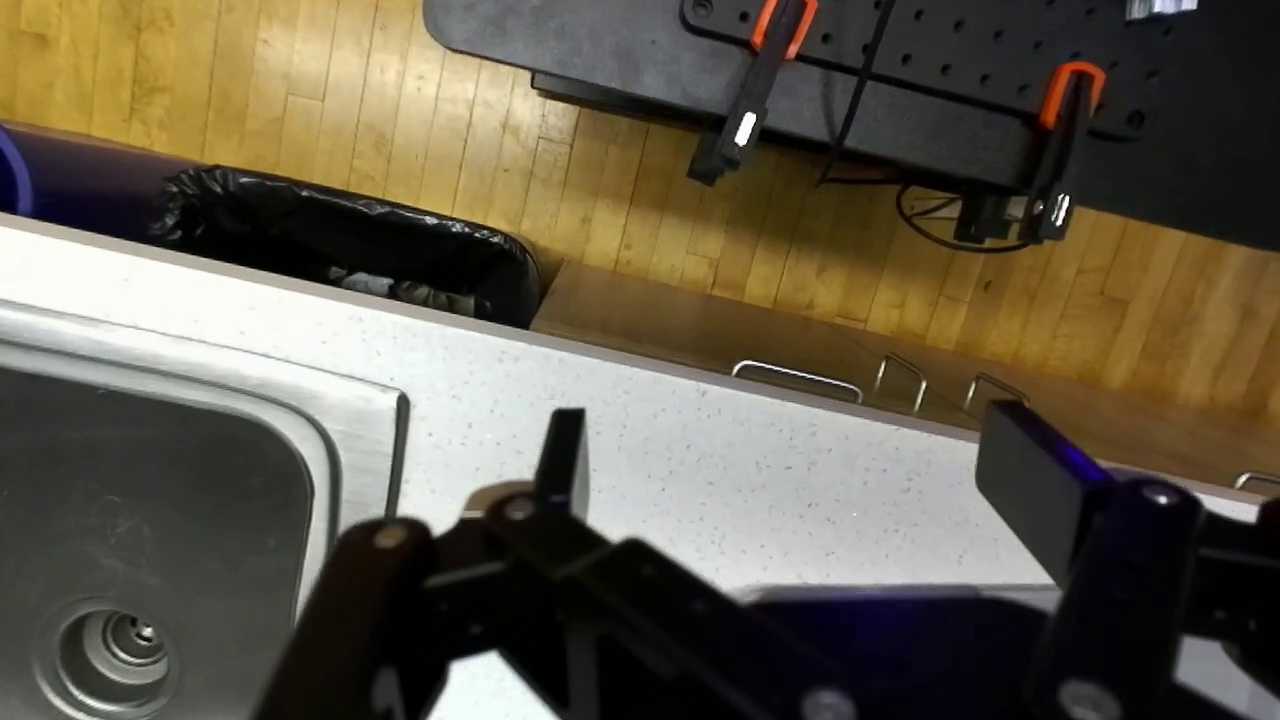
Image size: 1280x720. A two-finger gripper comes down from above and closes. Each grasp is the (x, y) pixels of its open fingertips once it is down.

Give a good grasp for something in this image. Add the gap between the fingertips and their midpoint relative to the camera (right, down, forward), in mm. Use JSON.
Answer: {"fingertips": [[1020, 153], [1083, 167]], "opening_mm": 42, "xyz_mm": [252, -119, 455]}

